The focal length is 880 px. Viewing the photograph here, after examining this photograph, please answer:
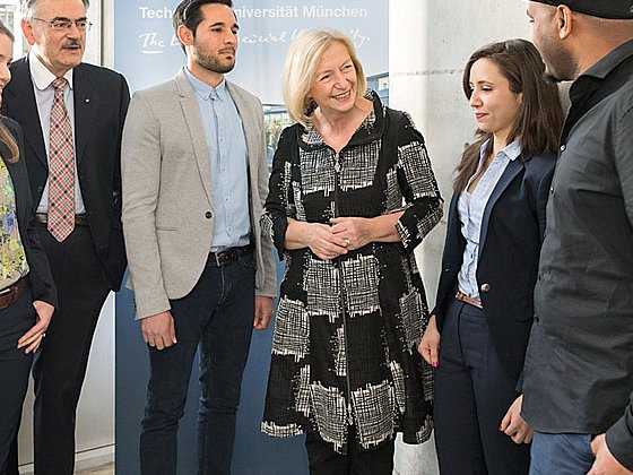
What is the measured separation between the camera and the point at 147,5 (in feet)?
11.2

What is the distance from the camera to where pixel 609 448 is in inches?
57.7

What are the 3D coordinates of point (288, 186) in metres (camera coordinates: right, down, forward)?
(-0.09, -0.16, 2.73)

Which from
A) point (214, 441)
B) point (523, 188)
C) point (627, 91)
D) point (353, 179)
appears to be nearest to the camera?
point (627, 91)

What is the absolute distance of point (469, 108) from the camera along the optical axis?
2824mm

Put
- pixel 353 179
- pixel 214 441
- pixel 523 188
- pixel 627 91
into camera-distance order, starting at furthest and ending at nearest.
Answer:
pixel 214 441 → pixel 353 179 → pixel 523 188 → pixel 627 91

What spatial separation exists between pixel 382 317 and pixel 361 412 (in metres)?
0.28

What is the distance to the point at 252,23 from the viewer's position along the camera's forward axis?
3.46 metres

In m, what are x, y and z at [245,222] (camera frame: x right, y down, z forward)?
(-0.24, -0.05, 3.01)

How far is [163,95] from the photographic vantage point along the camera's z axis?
294cm

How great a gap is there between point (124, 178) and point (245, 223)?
17.1 inches

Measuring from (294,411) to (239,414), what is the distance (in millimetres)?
931

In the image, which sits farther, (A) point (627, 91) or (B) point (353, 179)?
(B) point (353, 179)

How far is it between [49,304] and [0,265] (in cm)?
23

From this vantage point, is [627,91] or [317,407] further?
[317,407]

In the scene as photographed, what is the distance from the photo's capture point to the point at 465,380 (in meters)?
2.38

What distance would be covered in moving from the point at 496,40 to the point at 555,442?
141cm

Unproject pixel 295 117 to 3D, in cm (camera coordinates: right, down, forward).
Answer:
(-6, -37, 272)

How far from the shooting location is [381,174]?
2623 millimetres

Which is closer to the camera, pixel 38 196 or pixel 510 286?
pixel 510 286

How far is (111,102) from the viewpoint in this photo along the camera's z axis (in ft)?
9.87

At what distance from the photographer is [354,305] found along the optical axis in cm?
260

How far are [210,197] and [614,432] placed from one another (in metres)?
1.73
